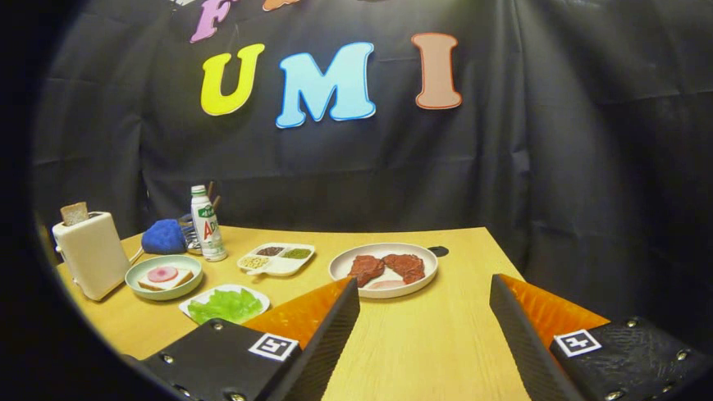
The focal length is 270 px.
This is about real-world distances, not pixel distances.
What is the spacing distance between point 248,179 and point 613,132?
98.9cm

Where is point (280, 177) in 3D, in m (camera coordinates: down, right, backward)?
(-0.069, -0.222, -0.751)

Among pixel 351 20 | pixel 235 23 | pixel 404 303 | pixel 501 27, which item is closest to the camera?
pixel 404 303

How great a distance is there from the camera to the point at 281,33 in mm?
680

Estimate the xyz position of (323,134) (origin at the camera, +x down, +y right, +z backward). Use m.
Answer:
(-0.194, -0.092, -0.689)

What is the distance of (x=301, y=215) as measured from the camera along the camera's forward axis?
75.0 centimetres

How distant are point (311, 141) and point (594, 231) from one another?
75.9 cm

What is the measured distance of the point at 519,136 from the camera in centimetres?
53.5

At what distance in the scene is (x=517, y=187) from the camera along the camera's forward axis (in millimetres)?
560

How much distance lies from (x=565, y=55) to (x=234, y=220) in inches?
43.27

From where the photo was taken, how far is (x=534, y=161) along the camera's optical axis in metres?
0.53

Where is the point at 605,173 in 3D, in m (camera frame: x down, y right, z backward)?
(-0.054, 0.537, -0.398)

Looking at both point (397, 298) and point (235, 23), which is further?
point (235, 23)

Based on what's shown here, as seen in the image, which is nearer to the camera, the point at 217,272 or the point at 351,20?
the point at 217,272

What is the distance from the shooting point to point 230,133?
2.580 ft

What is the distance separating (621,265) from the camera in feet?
1.25

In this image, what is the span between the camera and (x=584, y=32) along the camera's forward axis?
32.7 centimetres

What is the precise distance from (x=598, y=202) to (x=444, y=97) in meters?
0.47

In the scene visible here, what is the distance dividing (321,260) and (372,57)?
22.53 inches

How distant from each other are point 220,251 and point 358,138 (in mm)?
450

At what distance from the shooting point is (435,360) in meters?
0.21

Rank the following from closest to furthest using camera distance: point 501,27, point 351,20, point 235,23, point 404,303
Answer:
1. point 404,303
2. point 501,27
3. point 351,20
4. point 235,23

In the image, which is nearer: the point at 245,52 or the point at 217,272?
the point at 217,272
